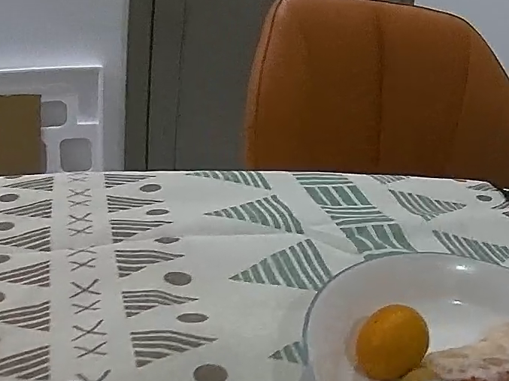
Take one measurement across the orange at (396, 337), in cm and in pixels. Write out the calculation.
Physical size ~ 4.4 cm
Endpoints: (357, 364), (424, 320)
Apparent size = sqrt((424 - 357)**2 + (364 - 320)**2) = 80 px
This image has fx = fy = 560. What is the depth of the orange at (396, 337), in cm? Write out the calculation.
Distance from the camera = focal length * physical size / apparent size = 560 * 4.4 / 80 = 30.8 cm
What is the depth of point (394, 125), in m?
0.843
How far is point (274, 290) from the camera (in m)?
0.379
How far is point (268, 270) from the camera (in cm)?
39.7
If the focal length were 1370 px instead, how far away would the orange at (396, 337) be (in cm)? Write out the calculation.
Distance from the camera = focal length * physical size / apparent size = 1370 * 4.4 / 80 = 75.4 cm
